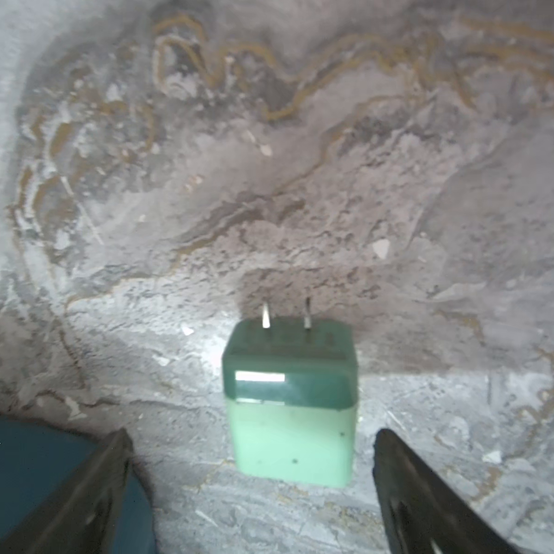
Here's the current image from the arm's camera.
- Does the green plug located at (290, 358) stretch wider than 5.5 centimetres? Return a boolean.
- False
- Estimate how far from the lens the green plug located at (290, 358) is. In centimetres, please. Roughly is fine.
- 9 centimetres
